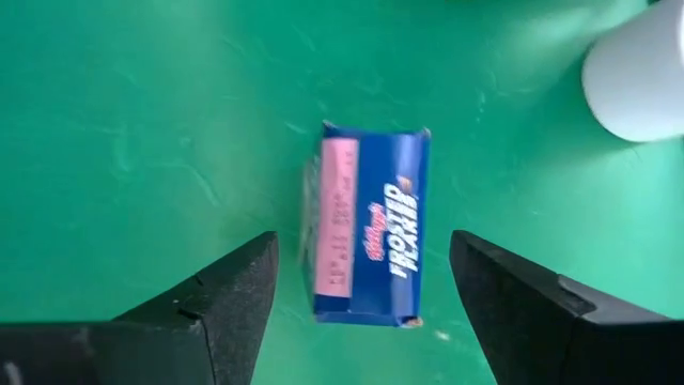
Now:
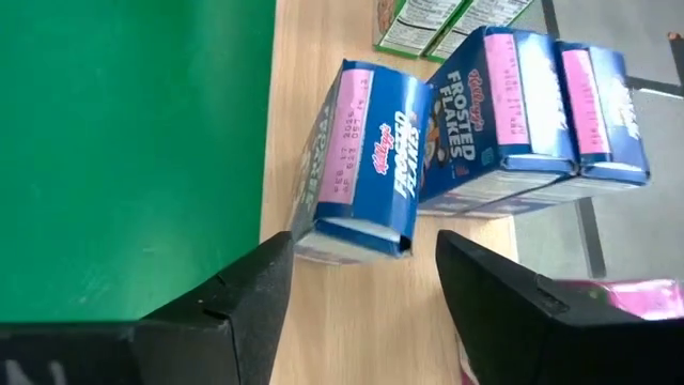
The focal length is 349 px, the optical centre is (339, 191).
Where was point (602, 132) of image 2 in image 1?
out of view
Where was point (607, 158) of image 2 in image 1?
out of view
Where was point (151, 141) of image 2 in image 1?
out of view
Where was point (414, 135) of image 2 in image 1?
moved
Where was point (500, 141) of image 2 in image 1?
out of view
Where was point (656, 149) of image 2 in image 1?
out of view
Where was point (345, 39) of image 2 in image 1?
out of view
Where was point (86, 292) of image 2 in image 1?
out of view
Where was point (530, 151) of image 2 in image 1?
out of view
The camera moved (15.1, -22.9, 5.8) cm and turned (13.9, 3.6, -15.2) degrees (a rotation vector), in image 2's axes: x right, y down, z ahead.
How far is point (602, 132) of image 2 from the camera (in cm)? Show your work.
Same point in image 1: out of view, so can't triangulate
Depth by eye ~ 15.8 cm
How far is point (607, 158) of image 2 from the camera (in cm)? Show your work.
Same point in image 1: out of view, so can't triangulate
Depth by eye ~ 15.5 cm
